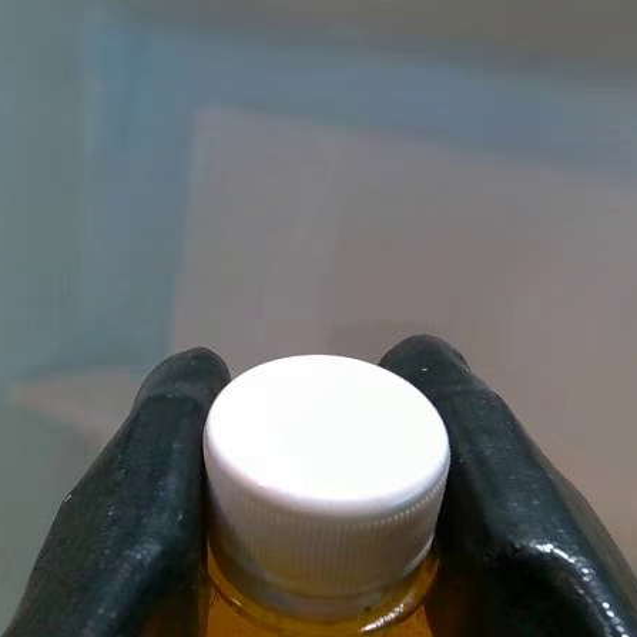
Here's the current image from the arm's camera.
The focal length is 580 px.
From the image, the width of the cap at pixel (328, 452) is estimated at 2.5 cm.
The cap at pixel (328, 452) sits 6.2 cm from the camera.
